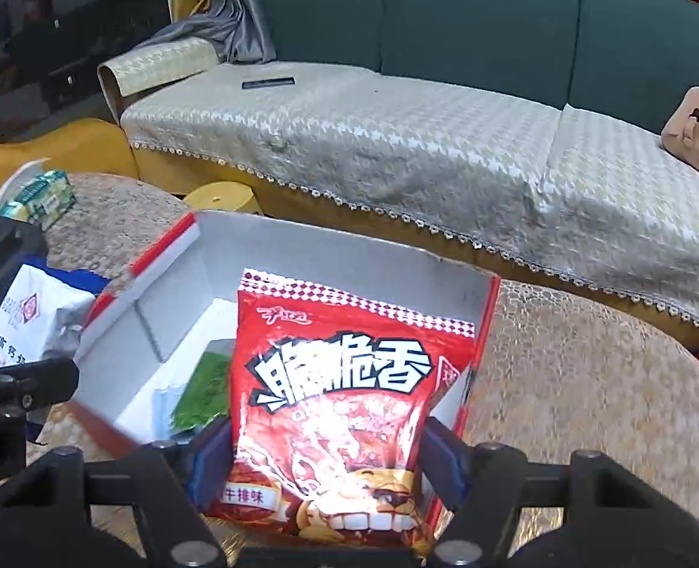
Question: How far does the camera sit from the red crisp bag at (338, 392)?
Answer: 5.0 in

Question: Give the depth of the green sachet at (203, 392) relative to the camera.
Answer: 13.0 in

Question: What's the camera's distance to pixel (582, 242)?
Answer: 32.1 in

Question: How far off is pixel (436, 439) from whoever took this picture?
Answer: 4.4 in

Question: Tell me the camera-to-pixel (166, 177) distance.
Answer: 52.2 in

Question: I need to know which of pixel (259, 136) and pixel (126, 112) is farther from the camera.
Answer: pixel (126, 112)

